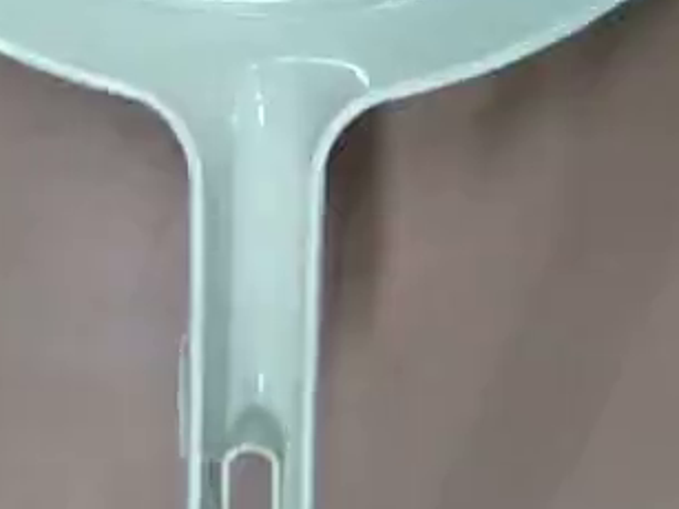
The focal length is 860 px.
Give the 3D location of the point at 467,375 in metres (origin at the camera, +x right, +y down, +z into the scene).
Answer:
(0.041, 0.039, 0.283)

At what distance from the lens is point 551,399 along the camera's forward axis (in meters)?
0.29

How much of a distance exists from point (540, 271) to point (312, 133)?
108 millimetres

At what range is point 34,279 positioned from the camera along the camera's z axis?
26.2 cm

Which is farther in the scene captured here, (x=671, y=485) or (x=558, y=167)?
(x=671, y=485)

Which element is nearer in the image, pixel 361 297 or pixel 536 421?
pixel 361 297

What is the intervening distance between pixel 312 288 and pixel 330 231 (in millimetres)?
68

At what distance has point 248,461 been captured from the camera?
219 millimetres

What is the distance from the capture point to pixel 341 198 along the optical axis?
0.26 meters

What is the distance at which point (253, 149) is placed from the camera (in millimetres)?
190

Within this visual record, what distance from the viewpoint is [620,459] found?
0.30 m

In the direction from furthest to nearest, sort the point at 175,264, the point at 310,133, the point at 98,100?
the point at 175,264 > the point at 98,100 > the point at 310,133

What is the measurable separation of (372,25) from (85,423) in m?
0.16

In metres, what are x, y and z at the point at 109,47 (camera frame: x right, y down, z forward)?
(-0.051, -0.046, 0.191)

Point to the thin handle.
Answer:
(257,302)

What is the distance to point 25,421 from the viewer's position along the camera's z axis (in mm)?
283

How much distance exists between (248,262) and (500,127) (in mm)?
94

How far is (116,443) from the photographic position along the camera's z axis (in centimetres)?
28.8
